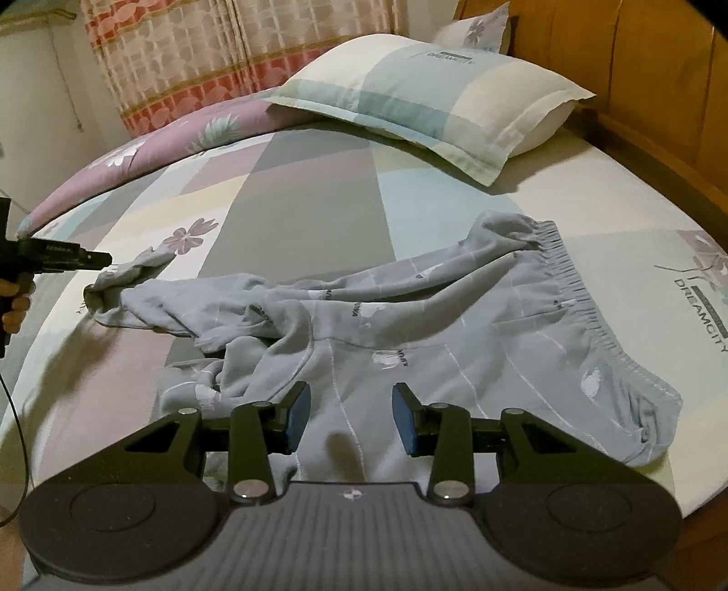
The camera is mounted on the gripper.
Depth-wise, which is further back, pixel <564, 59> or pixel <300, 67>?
pixel <300, 67>
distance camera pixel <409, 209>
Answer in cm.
41.0
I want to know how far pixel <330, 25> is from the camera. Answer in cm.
167.8
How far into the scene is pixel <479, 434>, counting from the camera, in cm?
8.5
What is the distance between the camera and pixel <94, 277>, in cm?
46.5
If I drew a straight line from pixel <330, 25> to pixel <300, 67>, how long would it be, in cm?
39.1
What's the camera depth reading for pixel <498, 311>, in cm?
25.7
